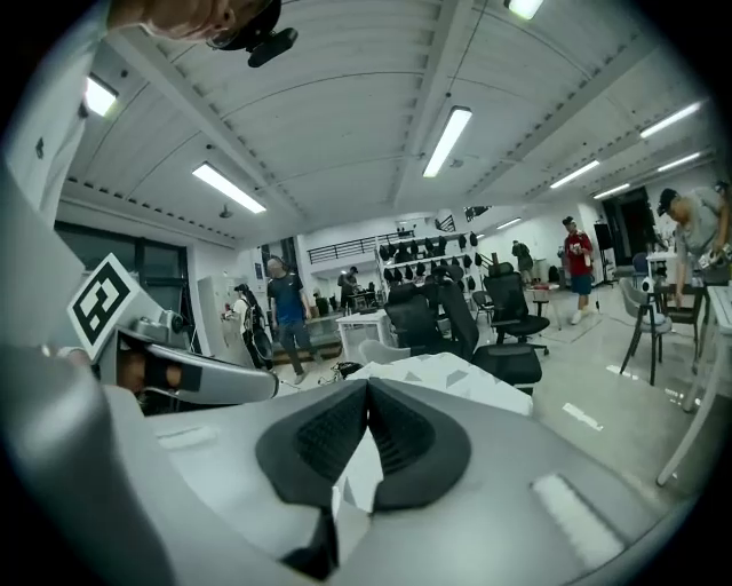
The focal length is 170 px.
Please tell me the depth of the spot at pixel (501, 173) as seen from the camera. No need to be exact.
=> 2.3 metres.
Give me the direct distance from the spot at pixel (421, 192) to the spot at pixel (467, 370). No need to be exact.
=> 3.7 metres.
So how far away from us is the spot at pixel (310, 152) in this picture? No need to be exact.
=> 1.7 metres.
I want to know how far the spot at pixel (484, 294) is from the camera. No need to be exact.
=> 3.0 metres.
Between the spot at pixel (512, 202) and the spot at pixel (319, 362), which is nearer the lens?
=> The spot at pixel (319, 362).
